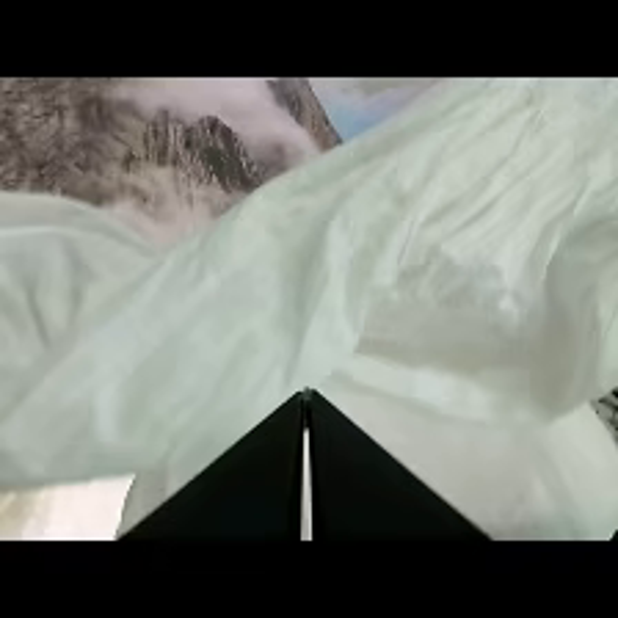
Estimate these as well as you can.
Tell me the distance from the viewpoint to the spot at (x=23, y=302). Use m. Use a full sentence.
The distance between the lens and the spot at (x=23, y=302) is 0.549 m.
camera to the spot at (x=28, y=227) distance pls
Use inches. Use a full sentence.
The camera is separated from the spot at (x=28, y=227) by 22.8 in.
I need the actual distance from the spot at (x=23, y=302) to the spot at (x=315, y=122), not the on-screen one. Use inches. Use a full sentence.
The segment joining the spot at (x=23, y=302) and the spot at (x=315, y=122) has a length of 18.0 in.
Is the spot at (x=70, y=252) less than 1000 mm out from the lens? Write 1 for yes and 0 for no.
1
